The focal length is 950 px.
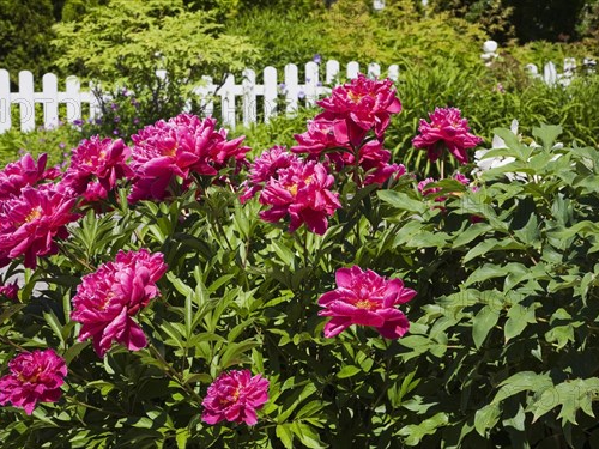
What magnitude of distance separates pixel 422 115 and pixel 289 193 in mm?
5531

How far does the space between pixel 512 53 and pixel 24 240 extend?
11.0 m

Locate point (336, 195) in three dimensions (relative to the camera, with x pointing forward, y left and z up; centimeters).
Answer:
(218, -8, 7)

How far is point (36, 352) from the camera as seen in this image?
2036mm

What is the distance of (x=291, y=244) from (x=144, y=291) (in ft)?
2.57

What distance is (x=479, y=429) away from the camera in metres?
1.97

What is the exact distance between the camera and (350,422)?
94.7 inches

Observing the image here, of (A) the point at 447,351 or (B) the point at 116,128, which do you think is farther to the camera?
(B) the point at 116,128

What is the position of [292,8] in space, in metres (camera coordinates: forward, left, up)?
(14.59, 0.10, 3.30)

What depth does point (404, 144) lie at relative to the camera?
7.45m

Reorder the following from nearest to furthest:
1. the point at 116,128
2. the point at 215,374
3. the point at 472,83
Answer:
the point at 215,374
the point at 472,83
the point at 116,128

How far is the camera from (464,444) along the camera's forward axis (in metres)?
2.21

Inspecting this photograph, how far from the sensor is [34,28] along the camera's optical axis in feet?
40.7

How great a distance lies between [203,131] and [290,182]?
1.09 feet

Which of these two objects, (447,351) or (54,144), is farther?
(54,144)

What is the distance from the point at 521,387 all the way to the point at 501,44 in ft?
48.9

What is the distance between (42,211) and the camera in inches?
81.8

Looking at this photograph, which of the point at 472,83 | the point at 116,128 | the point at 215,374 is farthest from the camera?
the point at 116,128

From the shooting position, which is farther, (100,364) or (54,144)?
(54,144)

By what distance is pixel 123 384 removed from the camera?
2.18 meters

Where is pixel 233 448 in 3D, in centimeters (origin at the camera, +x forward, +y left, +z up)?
(219, 15, -51)

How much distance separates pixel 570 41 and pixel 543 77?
272 inches

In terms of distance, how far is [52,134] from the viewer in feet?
32.2
